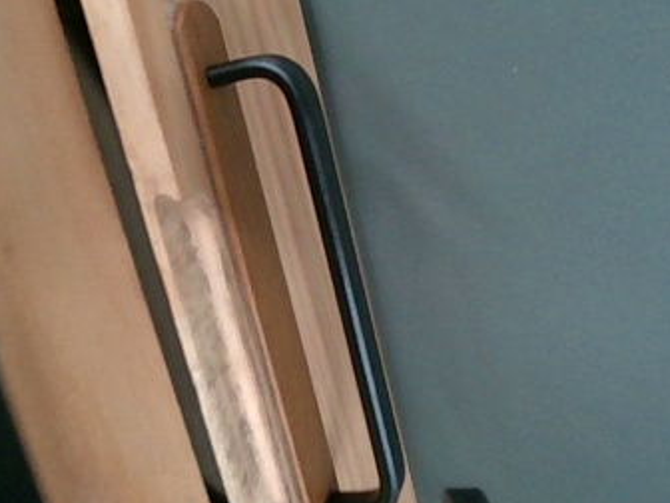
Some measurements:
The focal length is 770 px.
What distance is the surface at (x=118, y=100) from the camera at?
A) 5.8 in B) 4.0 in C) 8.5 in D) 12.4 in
C

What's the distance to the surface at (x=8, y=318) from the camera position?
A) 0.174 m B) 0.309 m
A

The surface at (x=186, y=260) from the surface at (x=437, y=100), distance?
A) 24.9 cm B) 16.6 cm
B

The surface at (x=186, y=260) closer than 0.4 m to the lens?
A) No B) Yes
B

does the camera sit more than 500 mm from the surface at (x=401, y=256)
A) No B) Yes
A

